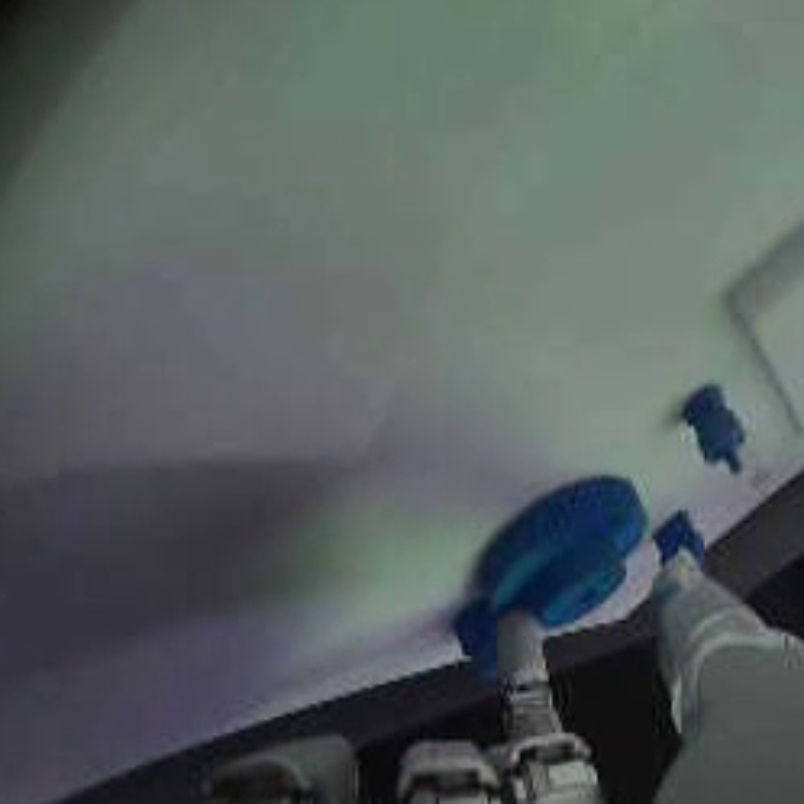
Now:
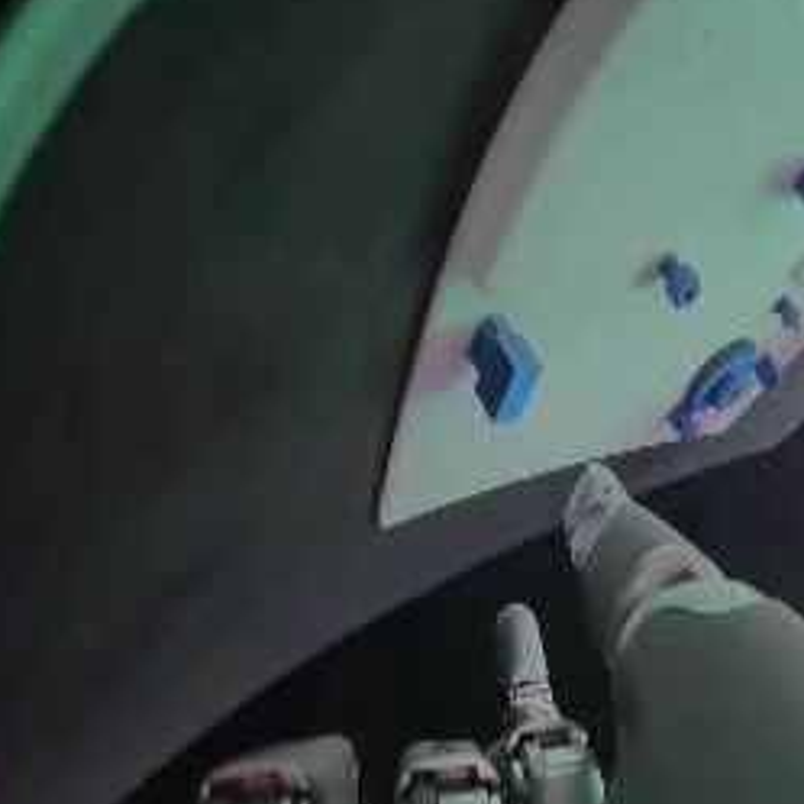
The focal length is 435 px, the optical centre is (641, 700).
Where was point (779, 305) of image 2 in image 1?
[695, 403]
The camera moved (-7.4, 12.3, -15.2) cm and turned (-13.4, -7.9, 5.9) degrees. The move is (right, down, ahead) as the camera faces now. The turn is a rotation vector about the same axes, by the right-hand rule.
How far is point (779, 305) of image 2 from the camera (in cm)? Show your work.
Match in image 1: (695, 403)
Lens distortion: too large to triangulate
Depth by eye ≈ 24.3 cm
